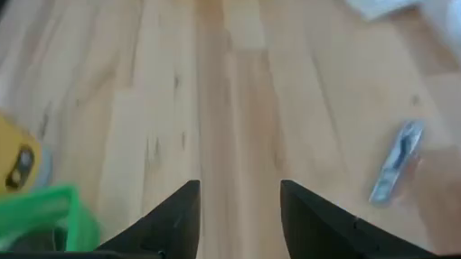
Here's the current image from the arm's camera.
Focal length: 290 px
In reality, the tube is 1.6 cm wide.
